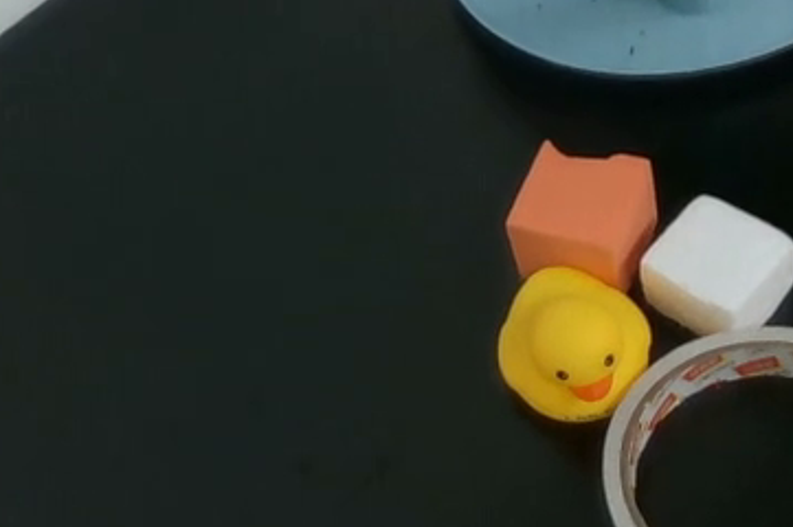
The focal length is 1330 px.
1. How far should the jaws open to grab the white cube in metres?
0.044 meters.
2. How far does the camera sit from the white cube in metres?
0.429 meters.
